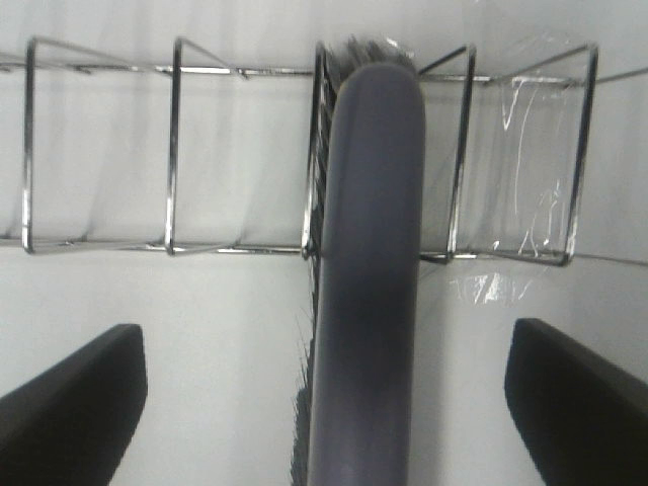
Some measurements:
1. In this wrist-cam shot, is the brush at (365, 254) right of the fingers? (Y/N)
Y
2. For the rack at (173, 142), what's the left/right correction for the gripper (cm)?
left: 7
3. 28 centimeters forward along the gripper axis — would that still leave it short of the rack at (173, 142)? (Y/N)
N
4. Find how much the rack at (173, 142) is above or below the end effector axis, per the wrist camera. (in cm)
up: 2
